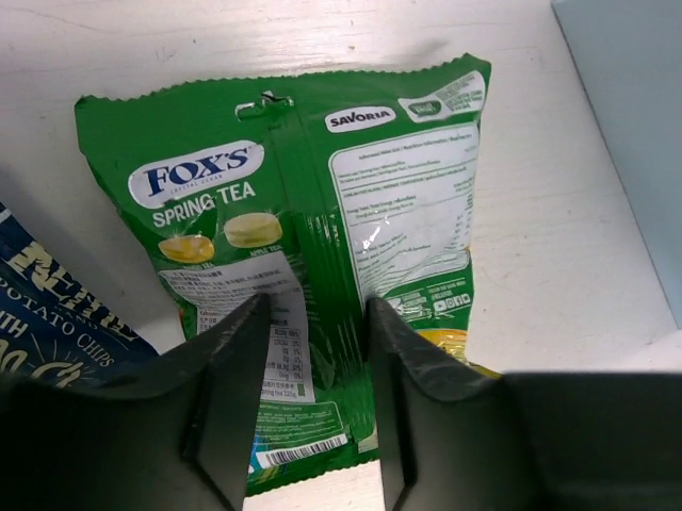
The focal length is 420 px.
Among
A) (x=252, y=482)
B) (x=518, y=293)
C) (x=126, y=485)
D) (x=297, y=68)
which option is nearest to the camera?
(x=126, y=485)

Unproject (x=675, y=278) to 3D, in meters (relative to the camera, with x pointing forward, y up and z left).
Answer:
(0.214, -0.010, -0.177)

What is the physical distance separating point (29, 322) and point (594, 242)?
0.772 ft

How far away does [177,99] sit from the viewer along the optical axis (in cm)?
12.7

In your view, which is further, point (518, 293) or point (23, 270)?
point (518, 293)

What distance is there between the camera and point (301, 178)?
120 mm

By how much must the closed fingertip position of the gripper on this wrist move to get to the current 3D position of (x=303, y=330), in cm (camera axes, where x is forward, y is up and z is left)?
(-1.0, -0.7, 0.5)

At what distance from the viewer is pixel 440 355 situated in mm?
92

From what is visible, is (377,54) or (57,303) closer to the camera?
(57,303)

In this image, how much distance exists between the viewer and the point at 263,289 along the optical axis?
0.133 m

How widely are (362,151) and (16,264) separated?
10.2cm

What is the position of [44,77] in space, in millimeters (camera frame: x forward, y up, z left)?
(130, 58, 91)

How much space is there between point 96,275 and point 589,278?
229 millimetres

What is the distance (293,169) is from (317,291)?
1.49 inches

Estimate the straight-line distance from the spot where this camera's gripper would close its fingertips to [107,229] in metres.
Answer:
0.081

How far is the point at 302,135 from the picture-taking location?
120 millimetres

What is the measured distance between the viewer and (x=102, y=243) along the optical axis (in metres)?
0.151

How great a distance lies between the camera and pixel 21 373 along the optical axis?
11.2 cm

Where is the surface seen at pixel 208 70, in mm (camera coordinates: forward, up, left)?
(141, 64, 42)

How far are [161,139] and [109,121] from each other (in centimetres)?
1.9

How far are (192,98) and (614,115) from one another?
0.540 feet

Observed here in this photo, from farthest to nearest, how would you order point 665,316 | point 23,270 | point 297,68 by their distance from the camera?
point 665,316
point 297,68
point 23,270

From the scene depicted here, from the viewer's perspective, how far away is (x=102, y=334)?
0.435 ft

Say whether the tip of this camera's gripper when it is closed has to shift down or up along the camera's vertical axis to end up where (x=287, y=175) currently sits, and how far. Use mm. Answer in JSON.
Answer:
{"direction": "up", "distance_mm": 41}

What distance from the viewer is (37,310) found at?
0.117 m

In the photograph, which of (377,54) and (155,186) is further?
(377,54)

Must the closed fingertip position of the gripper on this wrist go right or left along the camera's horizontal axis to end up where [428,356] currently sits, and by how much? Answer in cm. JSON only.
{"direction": "right", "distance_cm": 2.6}
